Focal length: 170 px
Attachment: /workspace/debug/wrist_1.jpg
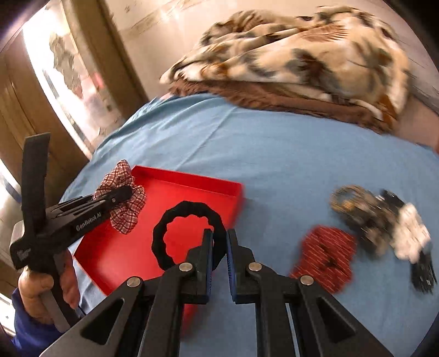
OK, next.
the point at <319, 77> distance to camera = 280 mm
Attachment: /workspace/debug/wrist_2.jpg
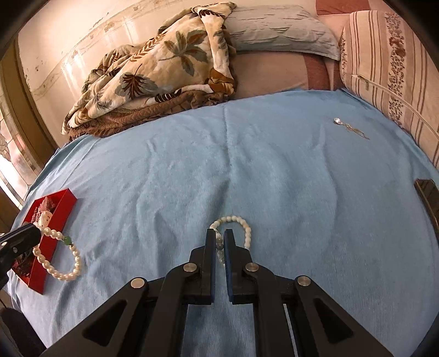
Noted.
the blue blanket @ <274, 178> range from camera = 204 mm
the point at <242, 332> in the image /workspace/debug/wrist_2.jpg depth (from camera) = 96 mm
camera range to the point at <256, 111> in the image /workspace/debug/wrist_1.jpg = 441 mm
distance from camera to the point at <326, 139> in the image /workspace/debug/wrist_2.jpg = 233 mm
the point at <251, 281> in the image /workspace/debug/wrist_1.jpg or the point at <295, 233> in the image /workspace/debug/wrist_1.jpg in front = the point at <251, 281> in the image /workspace/debug/wrist_1.jpg
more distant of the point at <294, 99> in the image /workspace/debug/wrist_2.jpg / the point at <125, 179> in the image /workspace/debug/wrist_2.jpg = the point at <294, 99> in the image /workspace/debug/wrist_2.jpg
